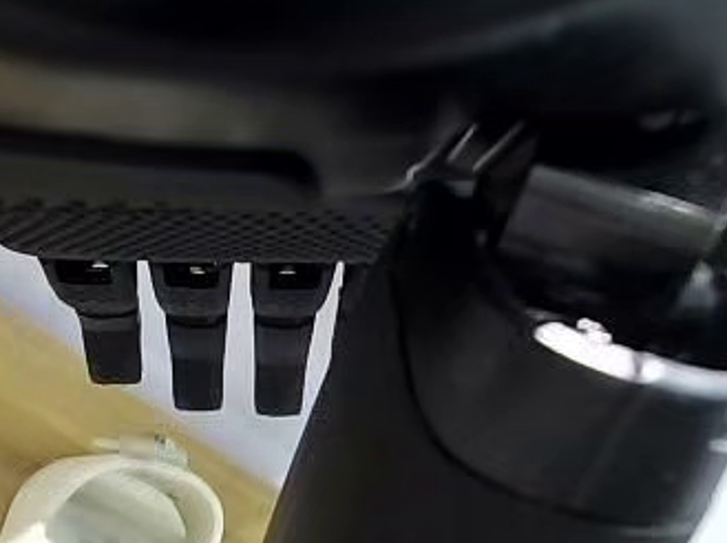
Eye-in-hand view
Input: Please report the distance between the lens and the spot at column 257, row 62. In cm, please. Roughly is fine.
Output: 5 cm
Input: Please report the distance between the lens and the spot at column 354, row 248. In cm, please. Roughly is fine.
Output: 8 cm
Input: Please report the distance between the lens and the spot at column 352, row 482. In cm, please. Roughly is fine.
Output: 6 cm
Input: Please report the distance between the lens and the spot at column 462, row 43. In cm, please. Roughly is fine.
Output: 5 cm
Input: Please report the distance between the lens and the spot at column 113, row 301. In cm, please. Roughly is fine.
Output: 14 cm
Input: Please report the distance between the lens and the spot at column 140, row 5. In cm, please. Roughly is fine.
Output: 5 cm
